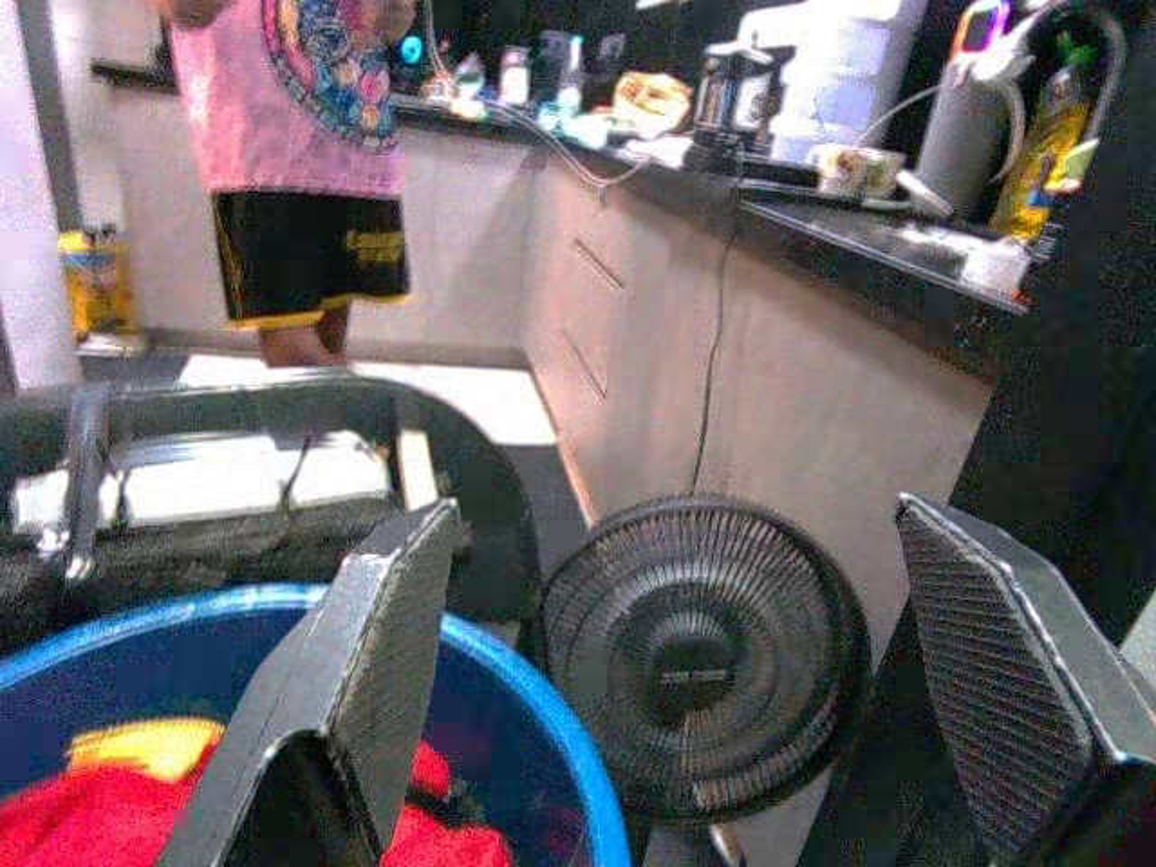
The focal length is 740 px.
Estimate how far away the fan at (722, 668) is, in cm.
70.1
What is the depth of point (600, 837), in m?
0.301
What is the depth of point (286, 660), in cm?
7.5
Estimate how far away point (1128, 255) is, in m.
0.396
